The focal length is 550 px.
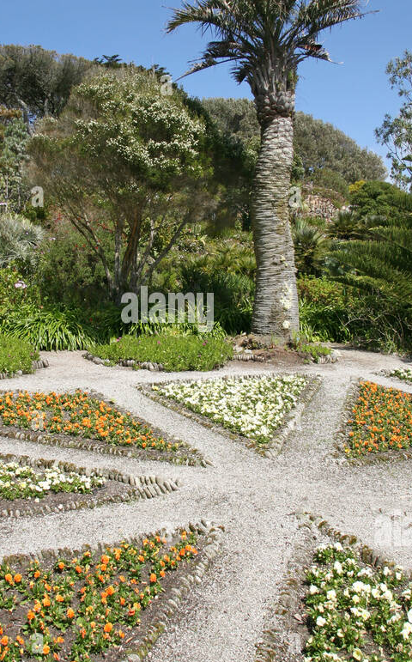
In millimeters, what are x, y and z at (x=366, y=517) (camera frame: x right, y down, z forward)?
(1280, 1494, 4496)

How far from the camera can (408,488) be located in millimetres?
5157

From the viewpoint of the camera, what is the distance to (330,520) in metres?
4.40

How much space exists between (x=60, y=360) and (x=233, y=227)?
5976 millimetres

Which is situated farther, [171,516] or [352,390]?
[352,390]

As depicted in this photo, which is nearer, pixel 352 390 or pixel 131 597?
pixel 131 597

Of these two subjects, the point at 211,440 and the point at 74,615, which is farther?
the point at 211,440

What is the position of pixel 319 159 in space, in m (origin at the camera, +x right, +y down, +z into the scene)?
(7.61, -11.58, 38.61)

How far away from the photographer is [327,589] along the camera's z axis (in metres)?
3.45

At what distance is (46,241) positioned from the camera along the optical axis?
44.6 feet

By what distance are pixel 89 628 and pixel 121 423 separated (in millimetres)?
3398

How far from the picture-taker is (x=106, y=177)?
410 inches

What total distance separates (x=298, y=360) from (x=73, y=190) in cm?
562

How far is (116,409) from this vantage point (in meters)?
6.83

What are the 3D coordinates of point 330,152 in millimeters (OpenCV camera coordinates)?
(8390, -12175, 39096)

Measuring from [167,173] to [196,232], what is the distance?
4373 millimetres

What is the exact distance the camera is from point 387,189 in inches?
657

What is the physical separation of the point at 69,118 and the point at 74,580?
989cm

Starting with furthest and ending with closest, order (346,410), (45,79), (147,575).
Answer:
1. (45,79)
2. (346,410)
3. (147,575)

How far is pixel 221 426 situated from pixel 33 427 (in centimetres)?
217

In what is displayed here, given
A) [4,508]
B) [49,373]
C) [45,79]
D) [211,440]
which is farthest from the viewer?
[45,79]

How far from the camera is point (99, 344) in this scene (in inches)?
433

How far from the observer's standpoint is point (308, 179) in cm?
3332
